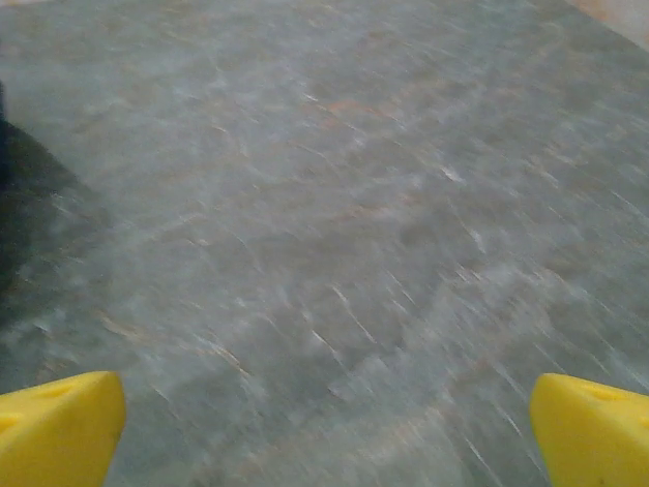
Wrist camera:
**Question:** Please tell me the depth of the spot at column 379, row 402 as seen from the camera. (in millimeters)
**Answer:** Roughly 127mm from the viewpoint.

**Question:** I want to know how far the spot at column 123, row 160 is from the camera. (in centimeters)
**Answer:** It's 21.4cm away.

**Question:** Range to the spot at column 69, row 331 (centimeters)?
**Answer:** 15.1cm, roughly.

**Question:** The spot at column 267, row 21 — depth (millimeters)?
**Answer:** It's 318mm away.

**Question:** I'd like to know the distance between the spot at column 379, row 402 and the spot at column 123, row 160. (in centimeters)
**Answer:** Estimated: 17.8cm.

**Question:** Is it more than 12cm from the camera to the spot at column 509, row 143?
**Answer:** Yes

